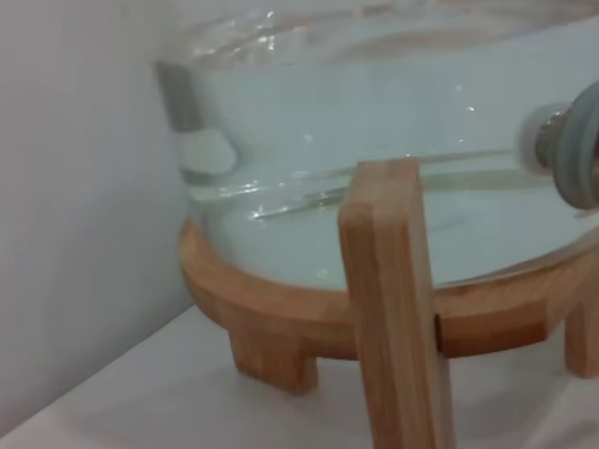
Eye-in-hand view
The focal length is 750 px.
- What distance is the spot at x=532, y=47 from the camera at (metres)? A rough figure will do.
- 0.17 metres or so.
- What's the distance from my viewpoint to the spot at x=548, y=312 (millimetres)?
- That's 185 millimetres.
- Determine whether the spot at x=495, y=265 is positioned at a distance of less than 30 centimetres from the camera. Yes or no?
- yes
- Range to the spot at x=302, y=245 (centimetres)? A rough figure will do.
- Estimated at 20 centimetres.
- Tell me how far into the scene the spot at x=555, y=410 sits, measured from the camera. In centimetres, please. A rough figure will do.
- Roughly 30 centimetres from the viewpoint.
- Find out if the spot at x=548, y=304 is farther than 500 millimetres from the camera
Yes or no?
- no
